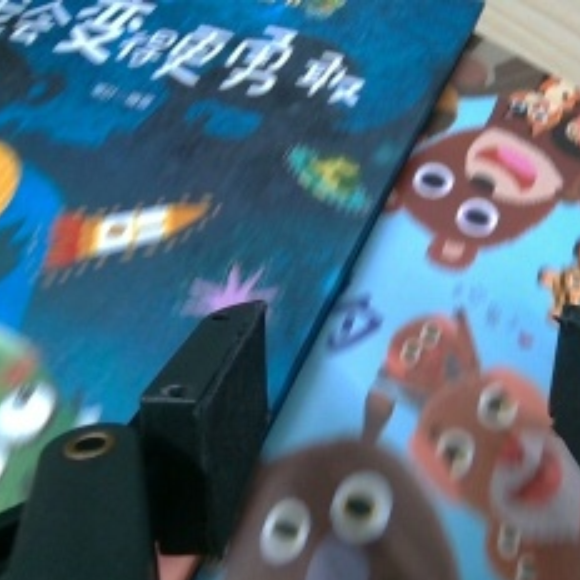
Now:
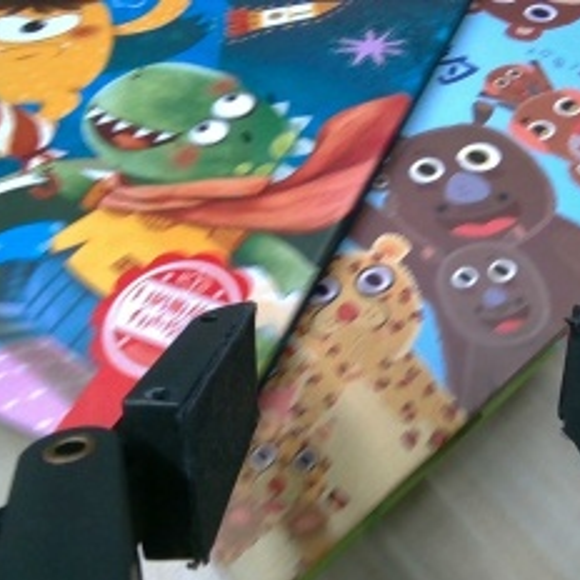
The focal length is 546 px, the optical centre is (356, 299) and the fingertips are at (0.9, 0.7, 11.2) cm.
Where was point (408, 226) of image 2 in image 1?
out of view
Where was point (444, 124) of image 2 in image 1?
[323, 437]
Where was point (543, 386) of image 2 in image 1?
out of view
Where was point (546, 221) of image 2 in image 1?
out of view
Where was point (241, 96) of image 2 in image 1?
[37, 393]
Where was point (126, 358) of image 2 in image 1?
out of view
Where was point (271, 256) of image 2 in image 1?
out of view
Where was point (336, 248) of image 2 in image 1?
out of view
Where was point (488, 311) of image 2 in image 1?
out of view
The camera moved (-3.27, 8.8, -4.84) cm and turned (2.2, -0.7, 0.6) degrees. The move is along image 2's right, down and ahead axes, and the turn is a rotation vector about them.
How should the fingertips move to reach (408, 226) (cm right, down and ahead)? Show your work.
Same point in image 1: out of view, so can't triangulate
Estimated depth ≈ 14.5 cm
Right of the camera = (x - centre x) * depth / focal length = (408 - 356) * 14.5 / 546 = 1.4 cm
Down from the camera = (y - centre y) * depth / focal length = (226 - 299) * 14.5 / 546 = -1.9 cm
Offset = (right, down, depth) - fingertips = (1.4, -1.9, 14.5) - (0.9, 0.7, 11.2) = (0.5, -2.6, 3.3) cm
Would closing now pinch that exact spot? no
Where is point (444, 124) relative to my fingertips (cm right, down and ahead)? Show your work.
Same point in image 1: (323, 437)
Lens distortion: small
With the camera's turn undone = (323, 437) rotated by (-2.2, 0.7, -0.6) degrees = (331, 460)
Parallax in y = 460 - 124 = 336 px
Pixels from centre = 460 - 299 = 161 px
Depth = (focal length * move down - pixels from centre * move ahead) / parallax = (546 * 8.8 - 161 * (-4.84)) / 336 = (4804.8 - (-779.24)) / 336 = 5584.04 / 336 = 16.6 cm
Right of the camera = (x - centre x) * depth / focal length = (444 - 356) * 16.6 / 546 = 2.7 cm
Down from the camera = (y - centre y) * depth / focal length = (124 - 299) * 16.6 / 546 = -5.3 cm
Offset = (right, down, depth) - fingertips = (2.7, -5.3, 16.6) - (0.9, 0.7, 11.2) = (1.8, -6.0, 5.4) cm
Would closing now pinch that exact spot? no
